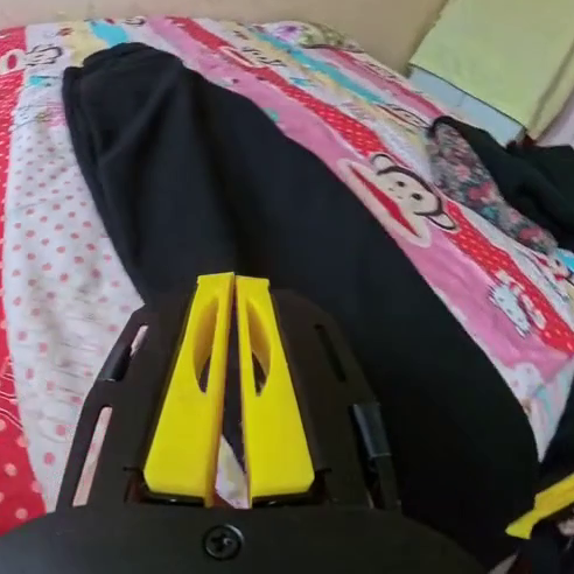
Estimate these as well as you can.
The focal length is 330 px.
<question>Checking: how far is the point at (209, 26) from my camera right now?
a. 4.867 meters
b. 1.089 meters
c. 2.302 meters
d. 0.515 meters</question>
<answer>b</answer>
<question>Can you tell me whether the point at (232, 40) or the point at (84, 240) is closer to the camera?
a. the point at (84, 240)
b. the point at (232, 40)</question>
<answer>a</answer>
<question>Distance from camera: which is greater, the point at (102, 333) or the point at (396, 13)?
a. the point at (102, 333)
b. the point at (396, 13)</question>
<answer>b</answer>
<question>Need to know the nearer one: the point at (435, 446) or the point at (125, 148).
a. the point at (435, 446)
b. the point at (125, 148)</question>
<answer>a</answer>
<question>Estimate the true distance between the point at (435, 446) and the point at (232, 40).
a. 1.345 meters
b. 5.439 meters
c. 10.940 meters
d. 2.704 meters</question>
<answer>a</answer>
